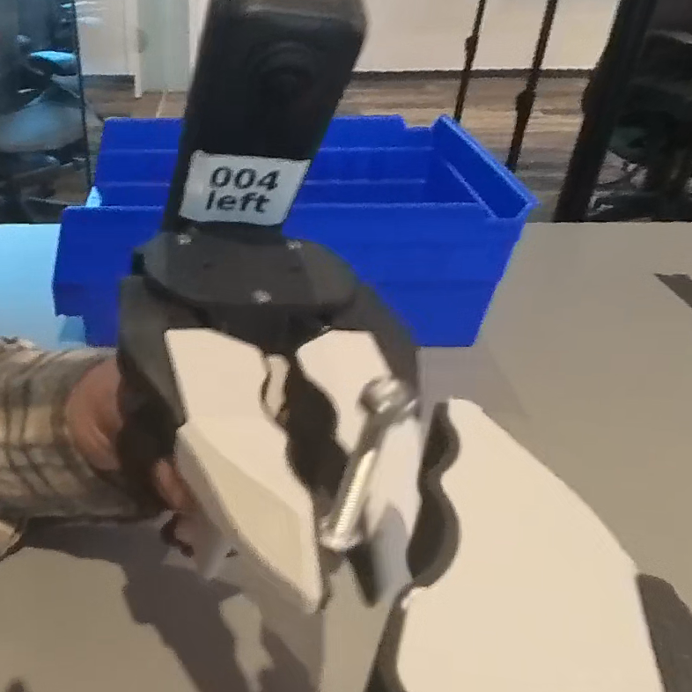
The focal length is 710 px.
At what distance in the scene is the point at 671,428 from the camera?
461 mm

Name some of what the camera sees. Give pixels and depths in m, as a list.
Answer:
- blue bin (430, 220): 0.456 m

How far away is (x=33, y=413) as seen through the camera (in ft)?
0.873

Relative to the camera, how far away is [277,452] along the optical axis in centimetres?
17.8

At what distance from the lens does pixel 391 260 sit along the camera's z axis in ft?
1.534

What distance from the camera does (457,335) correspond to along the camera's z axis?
1.688 feet
